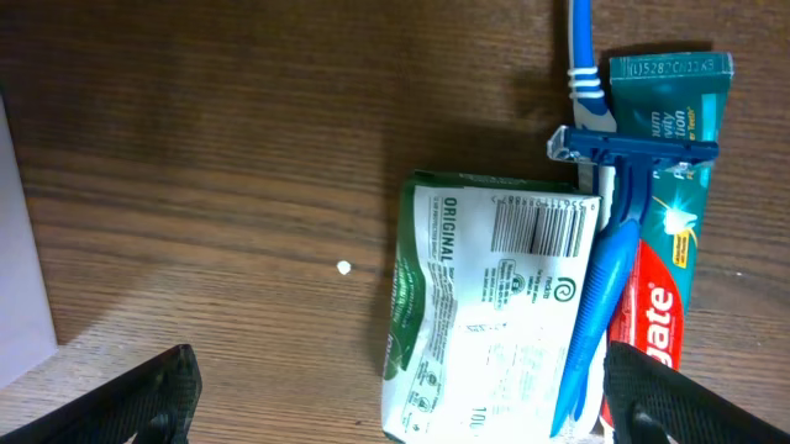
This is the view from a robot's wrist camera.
**Question:** Compared with the spot now at the image centre, does the blue razor located at x=640, y=156 slip out of the picture later or earlier when the camera turns left?
**Answer:** earlier

**Question:** To keep the toothpaste tube located at x=670, y=86 in the shot while discarding one half, right or left, which half goes?
**Answer:** left

**Question:** Looking through the wrist camera, on which side of the gripper would you find the blue razor located at x=640, y=156: right or left?
**Answer:** right

